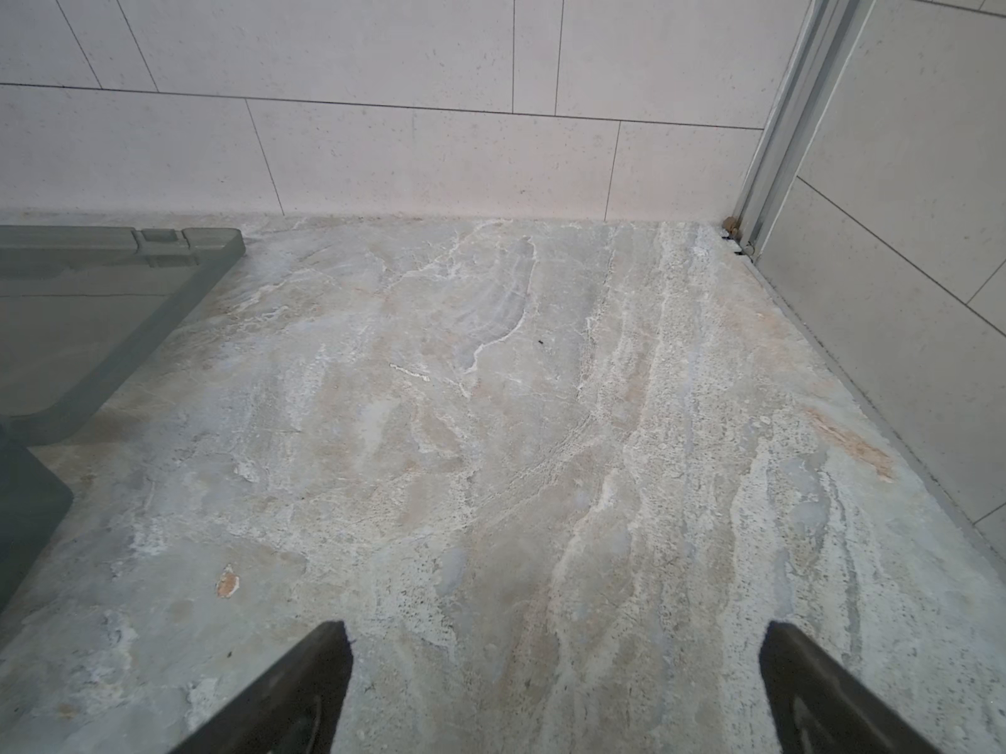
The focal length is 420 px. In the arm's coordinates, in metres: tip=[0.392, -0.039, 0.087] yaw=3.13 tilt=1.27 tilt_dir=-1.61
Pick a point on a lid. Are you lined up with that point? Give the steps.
Lid: pixel (99, 312)
Going straight down, the gripper lands at: (531, 730)
Error right in the picture ≈ -0.273 m
Error up in the picture ≈ 0.200 m
Picture right, in the arm's axes = (cos(yaw), sin(yaw)) = (cos(3.13), sin(3.13)) = (-1.000, 0.012)
Picture up, in the arm's axes = (-sin(yaw), cos(yaw)) = (-0.012, -1.000)
Move = error right * picture right + error up * picture up = -0.273 * (-1.000, 0.012) + 0.200 * (-0.012, -1.000) = (0.271, -0.203) m
New position = tip + move = (0.392, -0.039) + (0.271, -0.203) = (0.663, -0.242) m
Distance to move = sqrt(0.271^2 + (-0.203)^2) = 0.339 m
Lined up (within 0.02 m)? 0.339 >= 0.02, so no
